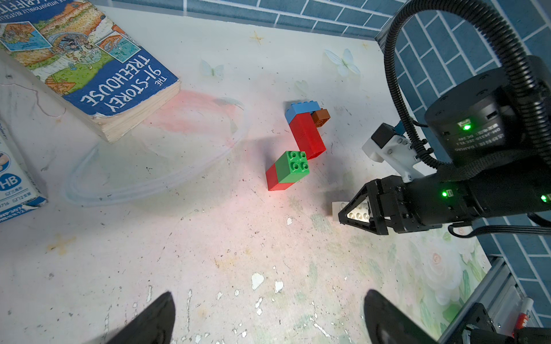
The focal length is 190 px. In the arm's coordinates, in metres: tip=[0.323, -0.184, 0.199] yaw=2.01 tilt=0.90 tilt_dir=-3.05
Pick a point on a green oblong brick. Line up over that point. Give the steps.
Green oblong brick: pixel (291, 164)
Where the gripper would land: (213, 273)
Offset right in the image ≈ 0.080 m
Offset up in the image ≈ 0.129 m
Image right, in the arm's axes = (cos(yaw), sin(yaw)) = (cos(2.01), sin(2.01)) = (-0.425, 0.905)
Image up, in the arm's axes = (-sin(yaw), cos(yaw)) = (-0.905, -0.425)
Move = offset right × image right + offset up × image up = 0.080 × (-0.425, 0.905) + 0.129 × (-0.905, -0.425) = (-0.151, 0.018) m
Goal = tip + move = (0.323, -0.184) + (-0.151, 0.018) = (0.172, -0.166) m
Length of the move = √((-0.151)² + 0.018²) = 0.152 m
Lined up before the move (within 0.02 m)? 0.152 ≥ 0.02, so no
